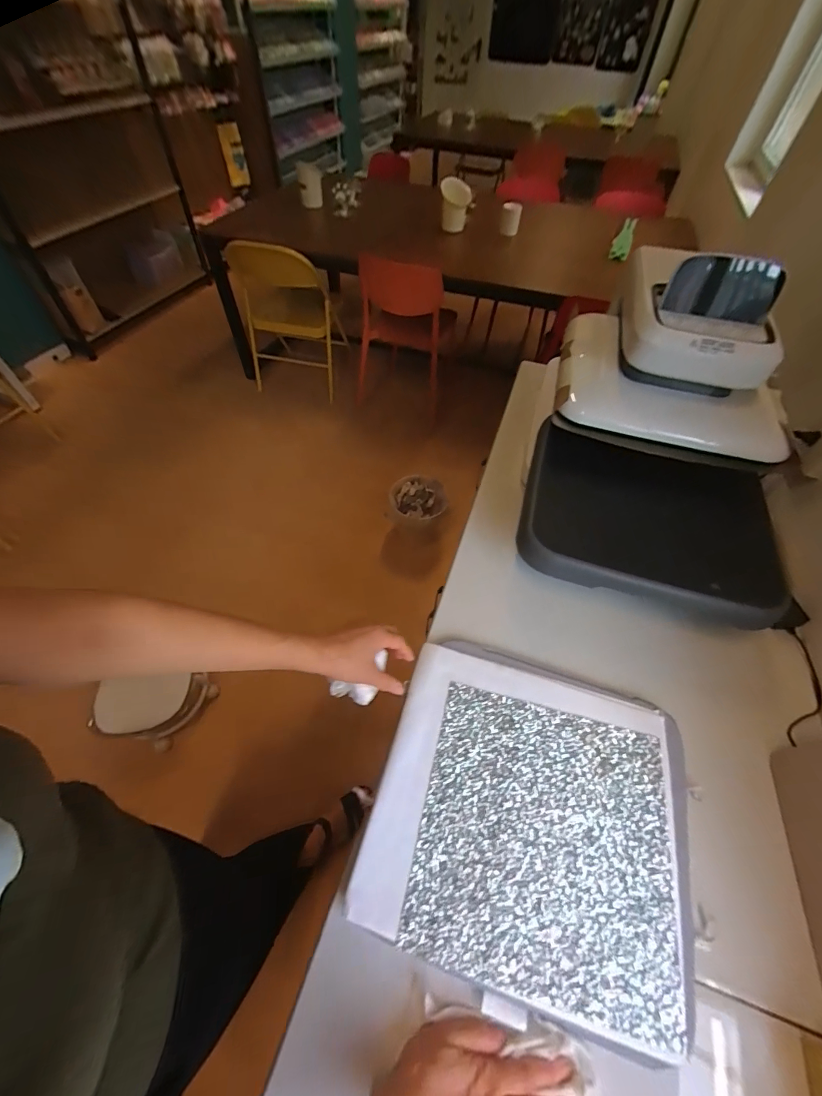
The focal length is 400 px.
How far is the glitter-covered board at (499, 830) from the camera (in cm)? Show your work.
Edge pixels: (347, 880), (693, 991)
Real size ≈ 46.6 cm
Apparent size = √((693 − 347)² + (991 − 880)²) = 363 px
Distance = focal length × real size / apparent size = 400 × 46.6 / 363 = 51.3 cm
